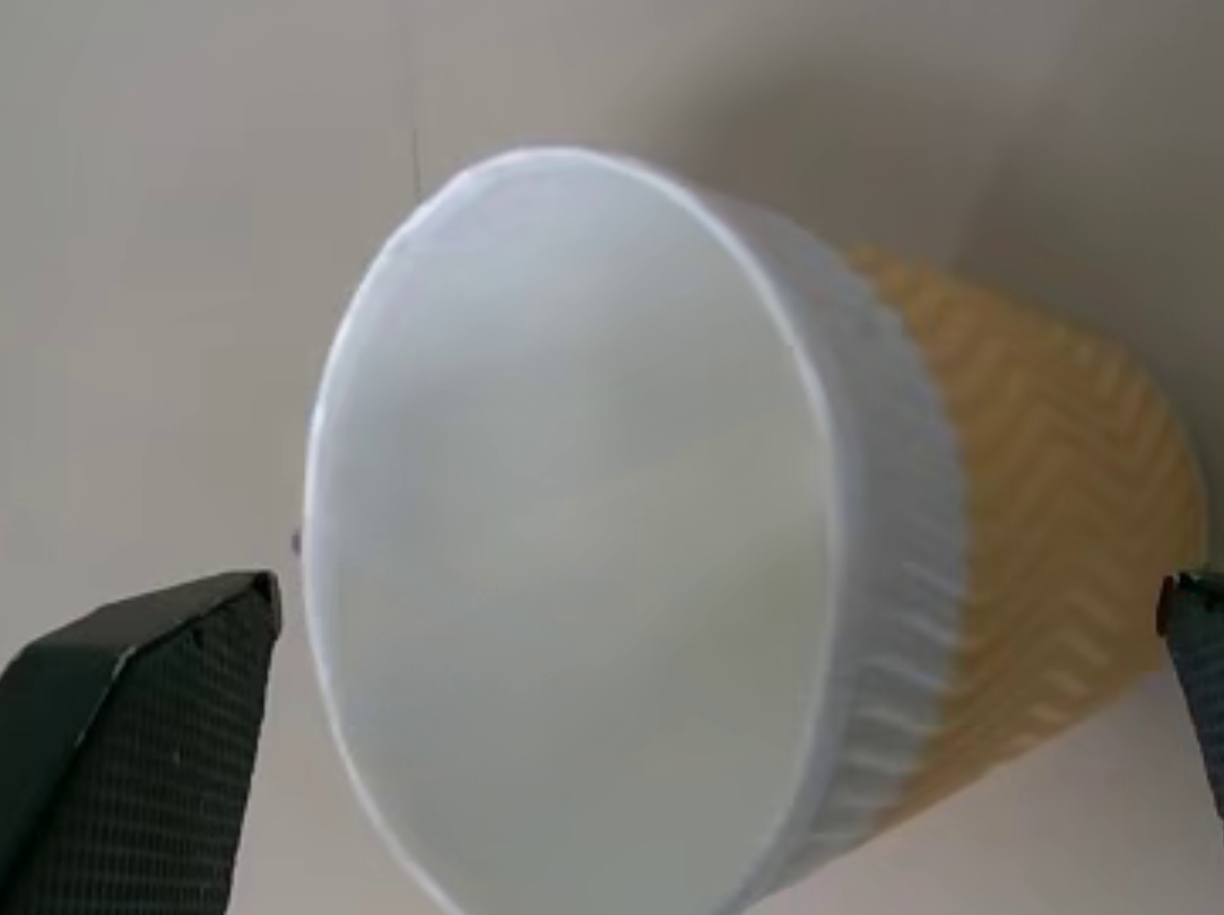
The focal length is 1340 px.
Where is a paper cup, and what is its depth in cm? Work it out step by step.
Location: (581, 652)
Edge pixels: (309, 458), (1045, 735)
Apparent size = sqrt((1045 - 309)**2 + (735 - 458)**2) = 786 px
True size ~ 8.7 cm
Distance from the camera = focal length * true size / apparent size = 1340 * 8.7 / 786 = 14.8 cm
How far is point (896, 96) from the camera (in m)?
0.192
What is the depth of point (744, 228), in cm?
11.1
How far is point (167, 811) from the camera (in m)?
0.079
